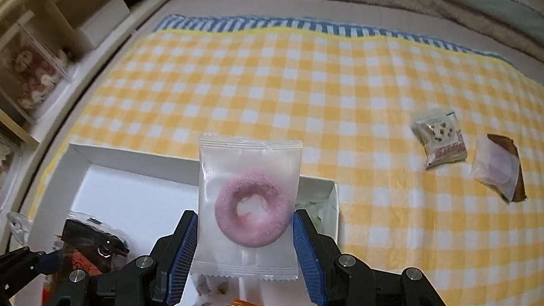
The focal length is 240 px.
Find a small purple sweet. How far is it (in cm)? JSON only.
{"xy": [247, 231], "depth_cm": 11.5}
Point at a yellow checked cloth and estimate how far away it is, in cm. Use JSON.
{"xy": [344, 96], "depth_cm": 26.4}
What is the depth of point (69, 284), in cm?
5.6
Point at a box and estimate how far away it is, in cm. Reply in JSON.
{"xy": [138, 193], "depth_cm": 24.7}
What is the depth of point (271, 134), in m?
0.261
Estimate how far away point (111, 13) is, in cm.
47.7
